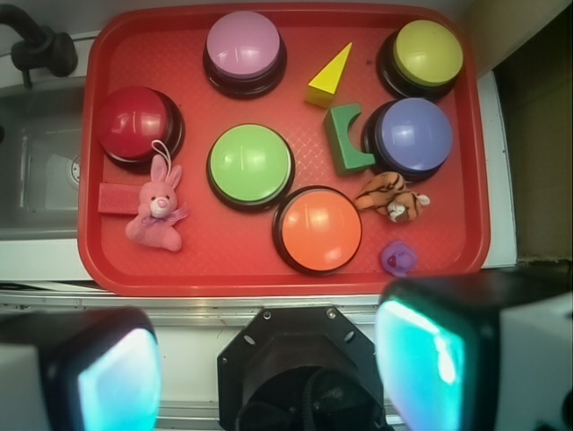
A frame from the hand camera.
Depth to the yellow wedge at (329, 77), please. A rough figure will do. 28 cm
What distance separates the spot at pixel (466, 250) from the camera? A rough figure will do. 30 cm
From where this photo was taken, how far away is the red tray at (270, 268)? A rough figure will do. 29 cm
